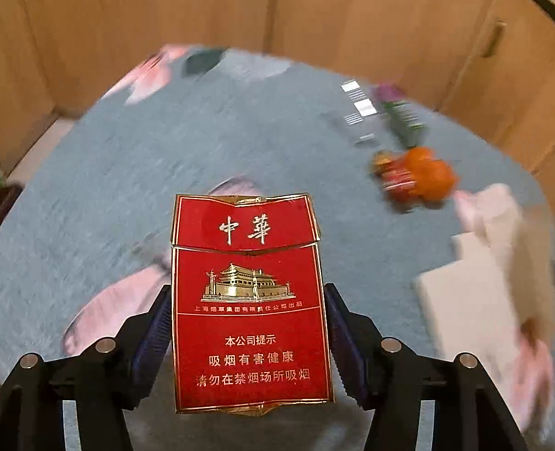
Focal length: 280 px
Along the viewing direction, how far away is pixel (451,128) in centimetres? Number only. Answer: 29.3
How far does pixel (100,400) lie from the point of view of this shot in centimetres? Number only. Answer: 4.8
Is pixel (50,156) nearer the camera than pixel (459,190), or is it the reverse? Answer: pixel (50,156)
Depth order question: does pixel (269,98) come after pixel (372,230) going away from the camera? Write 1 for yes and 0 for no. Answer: 1
